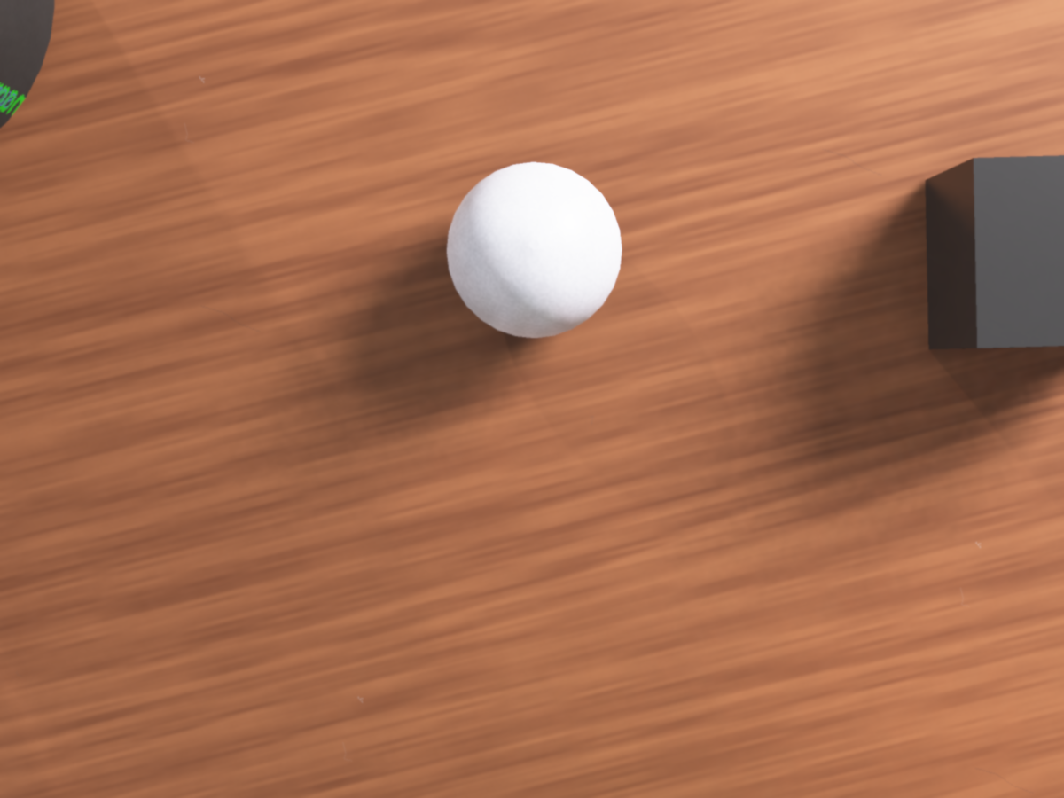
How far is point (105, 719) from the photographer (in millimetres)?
377

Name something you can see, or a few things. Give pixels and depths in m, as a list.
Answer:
- ball (534, 250): 0.334 m

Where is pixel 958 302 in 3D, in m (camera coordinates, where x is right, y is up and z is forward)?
(0.096, 0.022, 0.348)

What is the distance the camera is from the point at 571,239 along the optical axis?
13.22 inches

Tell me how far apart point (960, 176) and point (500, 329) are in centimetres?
10.8

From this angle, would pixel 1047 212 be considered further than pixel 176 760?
No

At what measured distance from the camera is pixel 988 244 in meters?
0.33

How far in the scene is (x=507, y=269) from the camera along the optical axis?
33.6cm

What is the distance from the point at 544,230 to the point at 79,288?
11.9 centimetres

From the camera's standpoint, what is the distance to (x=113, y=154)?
37.3 centimetres

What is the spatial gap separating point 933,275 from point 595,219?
87 millimetres

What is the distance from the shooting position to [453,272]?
34.8 centimetres

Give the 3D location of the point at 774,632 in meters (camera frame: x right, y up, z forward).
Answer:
(0.059, -0.057, 0.376)

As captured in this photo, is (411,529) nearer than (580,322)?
No

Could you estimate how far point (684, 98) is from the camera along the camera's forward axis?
0.37 metres

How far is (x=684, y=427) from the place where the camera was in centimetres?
37.5

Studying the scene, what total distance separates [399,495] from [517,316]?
0.199 feet
